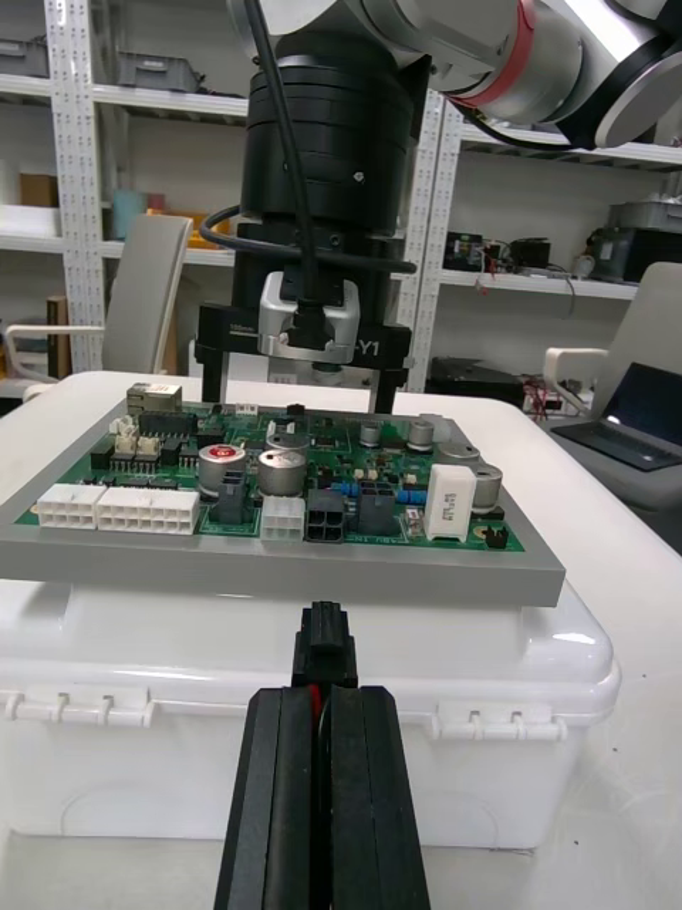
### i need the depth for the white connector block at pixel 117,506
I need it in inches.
About 7.3 inches.

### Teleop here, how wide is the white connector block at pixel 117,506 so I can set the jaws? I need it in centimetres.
About 1.5 centimetres.

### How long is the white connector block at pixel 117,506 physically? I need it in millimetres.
About 33 millimetres.

